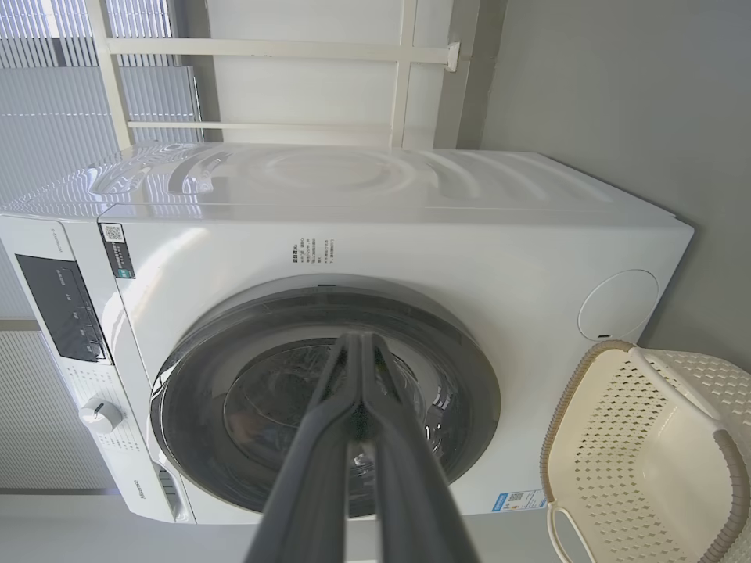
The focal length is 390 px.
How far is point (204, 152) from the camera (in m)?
0.65
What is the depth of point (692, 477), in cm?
46.0
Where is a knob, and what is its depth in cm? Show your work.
Position in the image: (101, 417)
Endpoints: (87, 402), (113, 429)
Size in pixels = √((113 - 87)² + (429 - 402)²) = 37 px
Physical size ≈ 5.1 cm
Distance from the camera = focal length × physical size / size in pixels = 390 × 5.1 / 37 = 53.8 cm
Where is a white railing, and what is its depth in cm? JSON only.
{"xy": [403, 53], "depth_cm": 100.6}
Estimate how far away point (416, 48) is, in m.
1.00
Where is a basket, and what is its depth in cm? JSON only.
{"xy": [688, 466], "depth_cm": 46.6}
